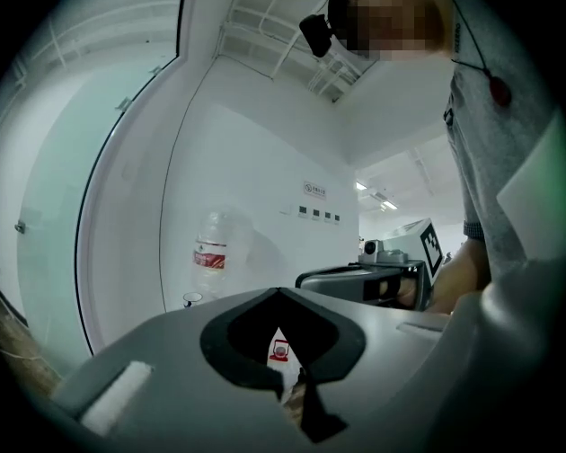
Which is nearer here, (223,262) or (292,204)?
(223,262)

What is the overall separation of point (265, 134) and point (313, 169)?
52.4cm

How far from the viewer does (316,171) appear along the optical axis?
1185 mm

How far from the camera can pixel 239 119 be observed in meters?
0.87

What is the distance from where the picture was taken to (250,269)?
800mm

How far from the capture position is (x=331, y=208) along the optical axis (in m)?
1.21

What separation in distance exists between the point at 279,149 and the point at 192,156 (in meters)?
0.66

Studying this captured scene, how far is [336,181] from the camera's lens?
1.30 meters

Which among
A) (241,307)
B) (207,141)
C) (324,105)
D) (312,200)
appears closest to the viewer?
(241,307)

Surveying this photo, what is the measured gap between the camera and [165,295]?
0.55 meters

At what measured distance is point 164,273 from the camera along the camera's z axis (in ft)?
1.85

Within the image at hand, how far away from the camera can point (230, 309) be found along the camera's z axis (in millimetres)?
69

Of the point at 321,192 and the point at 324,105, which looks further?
the point at 324,105

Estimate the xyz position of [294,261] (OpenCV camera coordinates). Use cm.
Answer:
(8.1, 24.9, 95.5)

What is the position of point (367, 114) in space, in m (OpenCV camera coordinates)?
(1.048, -1.378, 1.227)

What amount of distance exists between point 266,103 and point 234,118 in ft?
1.41

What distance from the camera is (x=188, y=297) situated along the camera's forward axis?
0.42m

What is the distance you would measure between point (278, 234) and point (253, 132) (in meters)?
0.81

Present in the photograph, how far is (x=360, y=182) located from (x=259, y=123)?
11.943 feet

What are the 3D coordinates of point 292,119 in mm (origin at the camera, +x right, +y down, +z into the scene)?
(99, -1066, 1143)

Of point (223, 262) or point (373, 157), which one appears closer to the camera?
point (223, 262)

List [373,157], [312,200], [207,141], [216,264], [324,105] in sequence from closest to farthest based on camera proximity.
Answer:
[216,264] < [207,141] < [312,200] < [373,157] < [324,105]

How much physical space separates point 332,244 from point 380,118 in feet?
5.00
